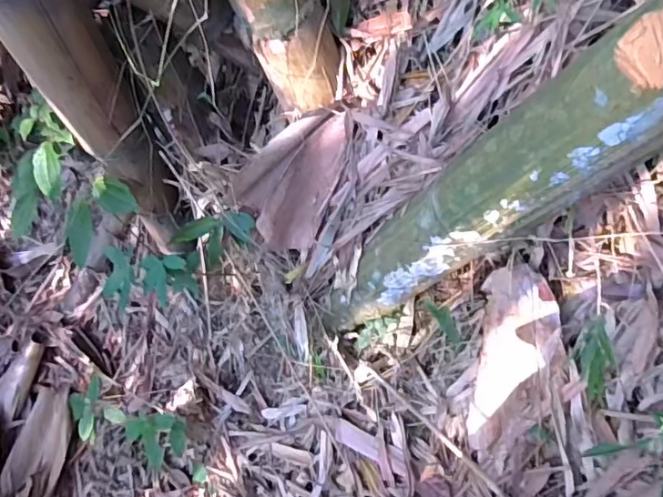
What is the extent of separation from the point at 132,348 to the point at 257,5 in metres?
1.398

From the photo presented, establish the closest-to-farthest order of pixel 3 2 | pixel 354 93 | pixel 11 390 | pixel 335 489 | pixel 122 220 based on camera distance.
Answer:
pixel 3 2, pixel 354 93, pixel 335 489, pixel 122 220, pixel 11 390

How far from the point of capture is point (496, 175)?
0.670 m

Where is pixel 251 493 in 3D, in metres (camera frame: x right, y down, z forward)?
(-0.212, 0.653, 1.402)

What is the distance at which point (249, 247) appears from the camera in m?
1.053

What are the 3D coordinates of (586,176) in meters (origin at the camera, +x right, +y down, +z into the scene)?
(0.289, -0.082, 0.598)

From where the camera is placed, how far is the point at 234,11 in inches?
36.61

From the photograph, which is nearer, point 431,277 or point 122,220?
point 431,277

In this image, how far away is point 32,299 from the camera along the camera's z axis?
7.014ft

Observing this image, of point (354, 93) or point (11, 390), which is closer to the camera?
point (354, 93)

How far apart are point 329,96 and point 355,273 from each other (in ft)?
1.134

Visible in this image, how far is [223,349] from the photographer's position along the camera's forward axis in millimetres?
1481

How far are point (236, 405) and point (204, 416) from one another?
12.6 cm

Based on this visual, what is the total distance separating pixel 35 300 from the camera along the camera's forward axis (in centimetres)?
213.2

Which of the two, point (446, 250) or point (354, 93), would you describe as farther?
point (354, 93)

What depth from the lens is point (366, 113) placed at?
0.986m

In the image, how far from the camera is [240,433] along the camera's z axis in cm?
140.5

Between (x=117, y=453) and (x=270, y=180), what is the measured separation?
4.279 ft

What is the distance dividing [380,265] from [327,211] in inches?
6.84

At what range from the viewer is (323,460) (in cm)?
118.4

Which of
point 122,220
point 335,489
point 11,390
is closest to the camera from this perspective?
point 335,489

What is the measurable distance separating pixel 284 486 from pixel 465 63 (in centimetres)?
106.0

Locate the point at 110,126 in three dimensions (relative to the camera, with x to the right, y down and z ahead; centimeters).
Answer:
(-39.4, -21.7, 94.1)
